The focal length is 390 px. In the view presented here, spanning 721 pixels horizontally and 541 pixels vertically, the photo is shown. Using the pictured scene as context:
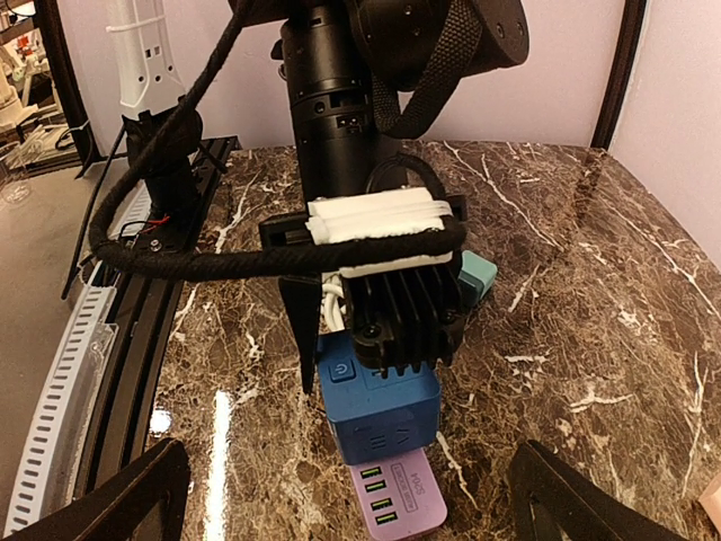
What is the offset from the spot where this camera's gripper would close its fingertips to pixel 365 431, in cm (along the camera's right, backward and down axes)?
(0.8, -9.5, 3.0)

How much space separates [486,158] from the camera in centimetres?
56.7

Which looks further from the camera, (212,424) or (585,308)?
(585,308)

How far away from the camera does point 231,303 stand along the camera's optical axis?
14.06 inches

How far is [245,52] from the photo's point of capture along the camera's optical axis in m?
0.53

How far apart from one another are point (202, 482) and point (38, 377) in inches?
8.26

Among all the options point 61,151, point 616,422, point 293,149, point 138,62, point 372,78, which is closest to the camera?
point 372,78

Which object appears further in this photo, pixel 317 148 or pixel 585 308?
pixel 585 308

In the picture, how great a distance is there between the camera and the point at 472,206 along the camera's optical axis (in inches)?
18.47

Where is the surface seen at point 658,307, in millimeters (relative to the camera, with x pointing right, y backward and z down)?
(349, -340, 40)

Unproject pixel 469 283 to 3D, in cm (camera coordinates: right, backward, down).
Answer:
(10.7, -33.6, 1.0)

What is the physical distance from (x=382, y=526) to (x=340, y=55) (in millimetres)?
250

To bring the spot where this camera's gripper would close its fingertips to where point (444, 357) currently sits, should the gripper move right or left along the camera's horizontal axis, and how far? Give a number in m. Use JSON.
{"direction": "right", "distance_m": 0.029}

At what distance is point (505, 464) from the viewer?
24.2 cm

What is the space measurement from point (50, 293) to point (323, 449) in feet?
1.20

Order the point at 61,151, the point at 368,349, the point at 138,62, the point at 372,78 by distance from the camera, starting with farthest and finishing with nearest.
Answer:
the point at 61,151
the point at 138,62
the point at 372,78
the point at 368,349

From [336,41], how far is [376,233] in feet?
0.32

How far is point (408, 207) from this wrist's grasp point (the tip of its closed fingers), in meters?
0.09

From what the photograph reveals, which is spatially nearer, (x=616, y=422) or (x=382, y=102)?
(x=382, y=102)

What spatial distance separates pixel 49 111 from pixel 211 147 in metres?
0.76

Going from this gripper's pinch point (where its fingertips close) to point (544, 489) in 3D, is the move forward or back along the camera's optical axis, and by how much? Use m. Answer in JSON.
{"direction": "back", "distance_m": 0.019}

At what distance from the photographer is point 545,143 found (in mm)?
620

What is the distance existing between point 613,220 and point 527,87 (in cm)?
29.6

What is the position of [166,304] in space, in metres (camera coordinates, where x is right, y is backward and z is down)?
(-0.186, -0.360, 0.033)

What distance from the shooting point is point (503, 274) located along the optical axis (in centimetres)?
38.2

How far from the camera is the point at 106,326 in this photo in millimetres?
328

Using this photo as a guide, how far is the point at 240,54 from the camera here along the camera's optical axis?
1.754 feet
